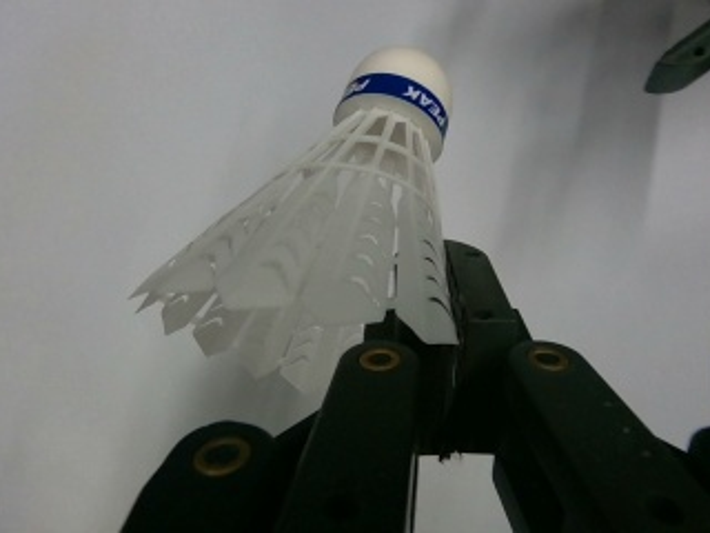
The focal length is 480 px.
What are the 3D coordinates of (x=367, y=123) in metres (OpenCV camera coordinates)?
(0.002, -0.025, 0.084)

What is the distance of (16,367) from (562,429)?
10.05 inches

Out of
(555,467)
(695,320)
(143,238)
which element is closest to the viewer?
(555,467)

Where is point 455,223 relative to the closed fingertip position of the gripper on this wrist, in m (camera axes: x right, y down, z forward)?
(0.031, -0.023, 0.123)

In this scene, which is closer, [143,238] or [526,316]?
[526,316]

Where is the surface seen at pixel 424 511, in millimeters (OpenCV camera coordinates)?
(30, 104, 201)

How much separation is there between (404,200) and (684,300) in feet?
0.648

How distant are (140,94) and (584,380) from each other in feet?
0.899

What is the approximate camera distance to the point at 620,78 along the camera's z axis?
9.64 inches

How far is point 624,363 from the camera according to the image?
209 millimetres

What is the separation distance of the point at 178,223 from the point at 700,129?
26.9 centimetres

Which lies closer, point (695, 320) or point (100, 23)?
point (695, 320)

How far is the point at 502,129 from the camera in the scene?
0.799 feet

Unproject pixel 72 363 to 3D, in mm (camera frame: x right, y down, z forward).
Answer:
(-131, 45, 232)

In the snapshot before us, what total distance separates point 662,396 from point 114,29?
342mm

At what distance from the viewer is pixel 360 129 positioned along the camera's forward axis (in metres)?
0.083

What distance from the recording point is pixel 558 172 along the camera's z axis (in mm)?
235

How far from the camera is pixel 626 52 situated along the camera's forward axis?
0.248 metres

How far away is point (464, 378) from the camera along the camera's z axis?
0.252ft

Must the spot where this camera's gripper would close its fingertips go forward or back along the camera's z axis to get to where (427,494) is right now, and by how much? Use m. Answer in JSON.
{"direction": "forward", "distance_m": 0.093}

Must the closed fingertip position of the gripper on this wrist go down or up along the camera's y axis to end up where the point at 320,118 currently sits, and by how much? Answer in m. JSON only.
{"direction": "up", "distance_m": 0.079}

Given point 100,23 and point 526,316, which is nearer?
point 526,316

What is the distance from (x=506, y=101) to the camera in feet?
0.812

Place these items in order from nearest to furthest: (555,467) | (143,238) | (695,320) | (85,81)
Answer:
(555,467) → (695,320) → (143,238) → (85,81)

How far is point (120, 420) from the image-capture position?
0.223 m

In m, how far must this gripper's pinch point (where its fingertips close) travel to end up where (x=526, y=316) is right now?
0.126

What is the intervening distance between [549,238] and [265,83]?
0.557 ft
